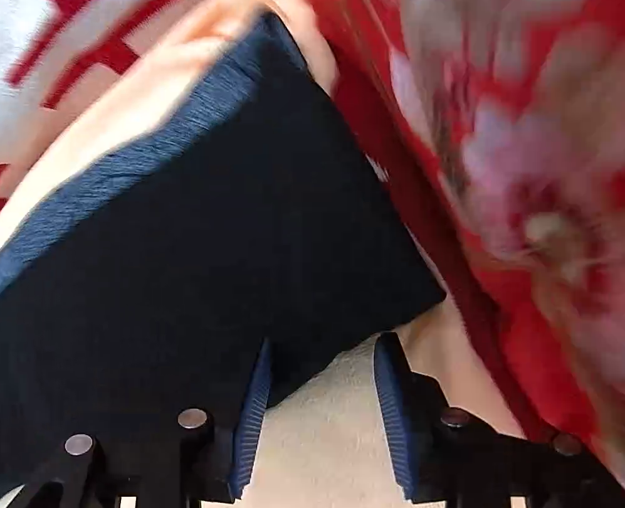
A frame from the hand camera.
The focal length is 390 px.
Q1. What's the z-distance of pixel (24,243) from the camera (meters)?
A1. 0.199

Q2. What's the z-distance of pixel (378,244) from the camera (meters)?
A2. 0.149

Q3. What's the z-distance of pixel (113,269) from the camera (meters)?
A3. 0.178

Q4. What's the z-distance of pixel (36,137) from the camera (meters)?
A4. 0.231

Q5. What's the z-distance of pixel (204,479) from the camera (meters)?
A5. 0.065

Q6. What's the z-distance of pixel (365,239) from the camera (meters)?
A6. 0.150

